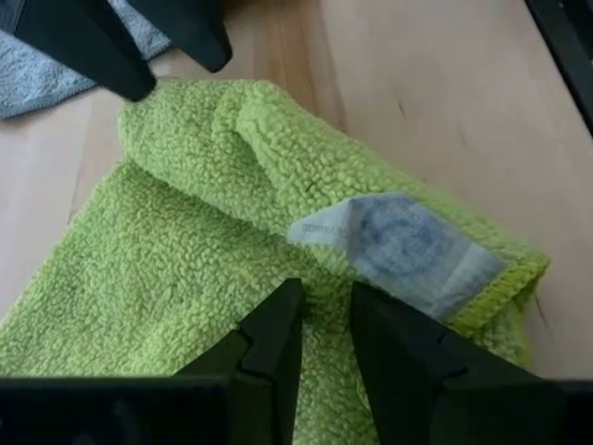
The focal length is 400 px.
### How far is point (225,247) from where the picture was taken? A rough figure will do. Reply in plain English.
About 5 inches.

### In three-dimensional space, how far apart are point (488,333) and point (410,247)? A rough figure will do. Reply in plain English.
Just about 1 inch.

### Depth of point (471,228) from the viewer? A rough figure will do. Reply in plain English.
I'd say 4 inches.

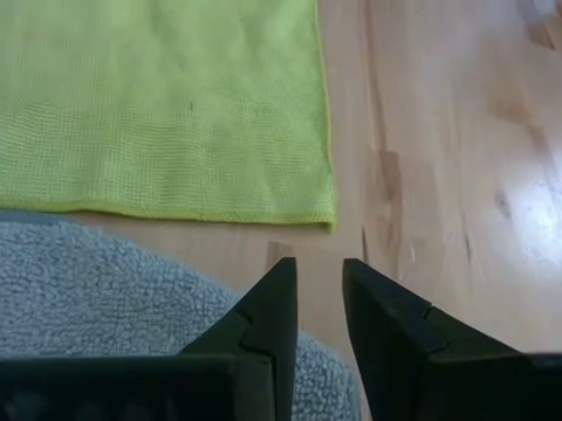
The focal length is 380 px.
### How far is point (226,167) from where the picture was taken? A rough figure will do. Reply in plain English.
About 7 inches.

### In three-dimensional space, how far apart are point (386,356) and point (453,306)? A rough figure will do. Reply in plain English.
Just about 5 inches.

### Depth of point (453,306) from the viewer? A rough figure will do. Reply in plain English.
I'd say 7 inches.

